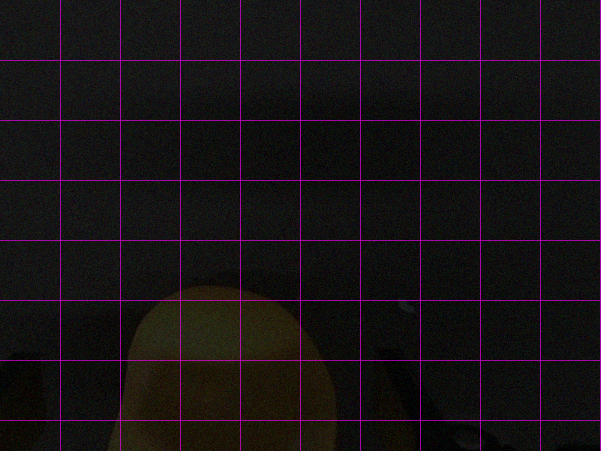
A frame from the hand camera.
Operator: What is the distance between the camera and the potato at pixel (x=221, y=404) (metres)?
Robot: 0.148 meters.
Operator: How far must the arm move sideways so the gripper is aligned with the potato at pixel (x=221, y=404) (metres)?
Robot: 0.004 meters right.
